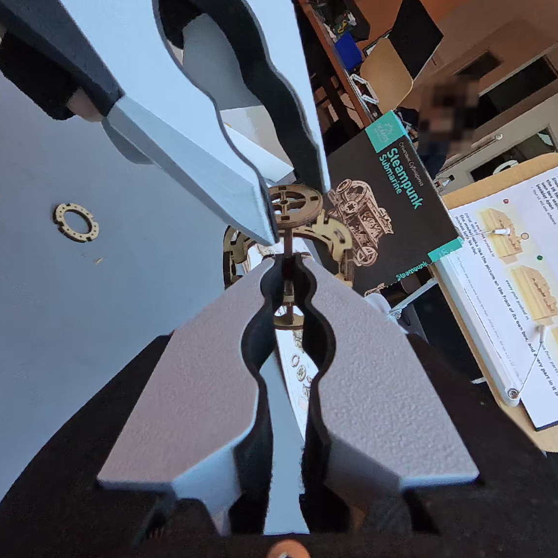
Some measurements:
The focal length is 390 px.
range to the spot at [256, 462] - 7.3 centimetres.
the spot at [222, 212]/the spot at [390, 315] closer to camera - The spot at [222, 212].
farther of the spot at [151, 112] and the spot at [549, 399] - The spot at [549, 399].
the spot at [84, 207] compared to the spot at [315, 67], nearer - The spot at [84, 207].
true distance the spot at [256, 462] to the spot at [222, 212] - 8.3 centimetres.
